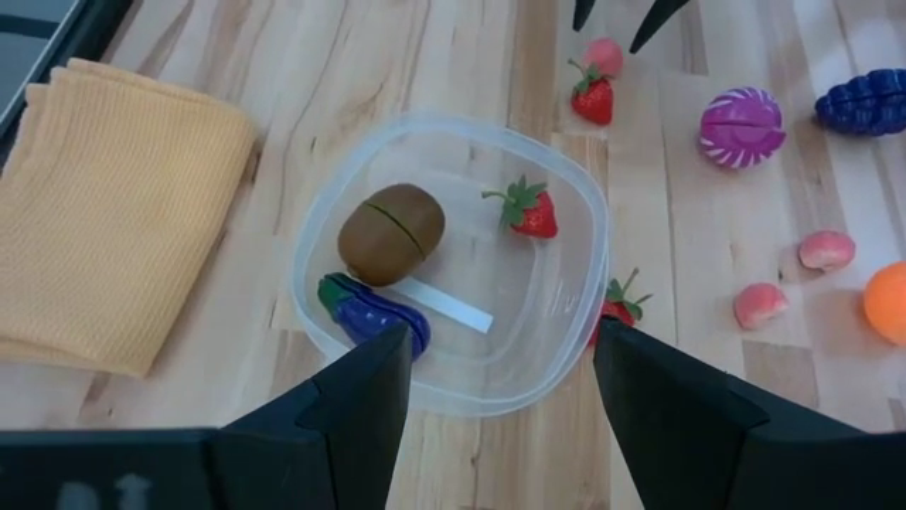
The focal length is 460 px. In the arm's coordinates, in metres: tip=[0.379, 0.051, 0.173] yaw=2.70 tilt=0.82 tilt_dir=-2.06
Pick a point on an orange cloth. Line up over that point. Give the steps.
Orange cloth: at (106, 213)
Going straight down, the gripper lands at: (464, 419)
Gap right in the picture: about -0.219 m
Gap up in the picture: about 0.119 m
Picture right, in the arm's axes = (cos(yaw), sin(yaw)) = (cos(2.70), sin(2.70)) = (-0.904, 0.427)
Picture up, in the arm's axes = (-sin(yaw), cos(yaw)) = (-0.427, -0.904)
Move = gap right * picture right + gap up * picture up = -0.219 * (-0.904, 0.427) + 0.119 * (-0.427, -0.904) = (0.147, -0.201) m
Goal = tip + move = (0.379, 0.051) + (0.147, -0.201) = (0.526, -0.150) m
Length of the move = sqrt(0.147^2 + (-0.201)^2) = 0.249 m
Lined up already (within 0.02 m)? 0.249 >= 0.02, so no
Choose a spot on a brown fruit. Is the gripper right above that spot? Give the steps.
Brown fruit: at (391, 234)
Going straight down, the gripper lands at: (464, 419)
Gap right in the picture: about -0.041 m
Gap up in the picture: about 0.097 m
Picture right, in the arm's axes = (cos(yaw), sin(yaw)) = (cos(2.70), sin(2.70)) = (-0.904, 0.427)
Picture up, in the arm's axes = (-sin(yaw), cos(yaw)) = (-0.427, -0.904)
Move = gap right * picture right + gap up * picture up = -0.041 * (-0.904, 0.427) + 0.097 * (-0.427, -0.904) = (-0.004, -0.105) m
Goal = tip + move = (0.379, 0.051) + (-0.004, -0.105) = (0.375, -0.054) m
Length of the move = sqrt((-0.004)^2 + (-0.105)^2) = 0.105 m
Lined up (within 0.02 m)? 0.105 >= 0.02, so no
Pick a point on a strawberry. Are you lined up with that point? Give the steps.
Strawberry: at (532, 213)
Going straight down, the gripper lands at: (464, 419)
Gap right in the picture: about 0.045 m
Gap up in the picture: about 0.125 m
Picture right, in the arm's axes = (cos(yaw), sin(yaw)) = (cos(2.70), sin(2.70)) = (-0.904, 0.427)
Picture up, in the arm's axes = (-sin(yaw), cos(yaw)) = (-0.427, -0.904)
Move = gap right * picture right + gap up * picture up = 0.045 * (-0.904, 0.427) + 0.125 * (-0.427, -0.904) = (-0.094, -0.094) m
Goal = tip + move = (0.379, 0.051) + (-0.094, -0.094) = (0.285, -0.043) m
Length of the move = sqrt((-0.094)^2 + (-0.094)^2) = 0.133 m
Lined up (within 0.02 m)? 0.133 >= 0.02, so no
